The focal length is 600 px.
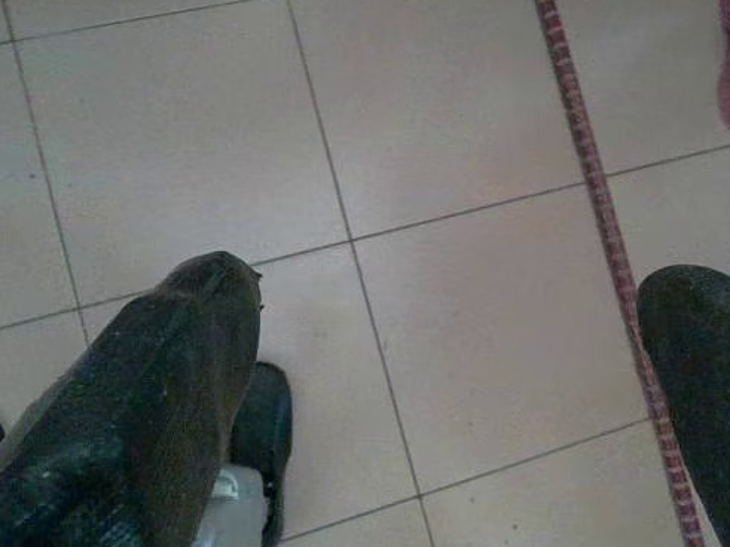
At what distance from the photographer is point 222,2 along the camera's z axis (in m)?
0.68

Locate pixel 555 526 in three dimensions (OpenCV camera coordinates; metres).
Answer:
(0.224, 0.298, 0.684)

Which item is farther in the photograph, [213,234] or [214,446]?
[213,234]

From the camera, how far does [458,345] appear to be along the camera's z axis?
0.69 m

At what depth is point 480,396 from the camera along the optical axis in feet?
2.25

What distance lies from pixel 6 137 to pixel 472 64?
0.53 meters

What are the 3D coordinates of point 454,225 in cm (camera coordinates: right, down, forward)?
(10.6, -5.8, 69.6)

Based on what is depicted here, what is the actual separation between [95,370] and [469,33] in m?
0.73

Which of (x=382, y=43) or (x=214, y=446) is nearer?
(x=214, y=446)

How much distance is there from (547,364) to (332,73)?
429mm

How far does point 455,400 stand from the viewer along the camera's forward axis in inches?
26.93

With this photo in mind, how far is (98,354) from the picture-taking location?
0.07 metres

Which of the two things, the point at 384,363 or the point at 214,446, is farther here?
the point at 384,363

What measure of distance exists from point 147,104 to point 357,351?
36.5cm

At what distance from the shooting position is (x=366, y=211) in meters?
0.69

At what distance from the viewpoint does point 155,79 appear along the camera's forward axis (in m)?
0.67

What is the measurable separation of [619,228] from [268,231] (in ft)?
1.37

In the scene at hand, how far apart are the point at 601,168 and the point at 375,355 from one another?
1.153ft

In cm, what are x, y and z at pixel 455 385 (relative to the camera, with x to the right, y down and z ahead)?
(10.6, 13.0, 68.5)

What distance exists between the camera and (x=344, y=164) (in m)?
0.69

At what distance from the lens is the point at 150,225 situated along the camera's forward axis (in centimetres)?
66.6
